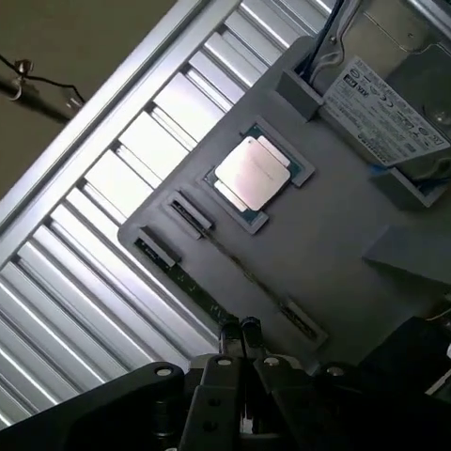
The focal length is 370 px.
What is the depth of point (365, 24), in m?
0.149
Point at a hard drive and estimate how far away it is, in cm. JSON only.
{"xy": [390, 103], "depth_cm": 17.9}
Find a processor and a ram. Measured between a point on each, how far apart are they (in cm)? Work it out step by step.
Processor: at (253, 175), depth: about 25.5 cm
Ram: at (203, 297), depth: about 26.3 cm
Gap across the image: about 9.2 cm
Depth gap = 26.3 - 25.5 = 0.8 cm
Straight-line distance = sqrt(gap across the image^2 + depth gap^2) = sqrt(9.2^2 + 0.8^2) = 9.2 cm
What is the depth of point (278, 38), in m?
0.272
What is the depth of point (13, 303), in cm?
28.8
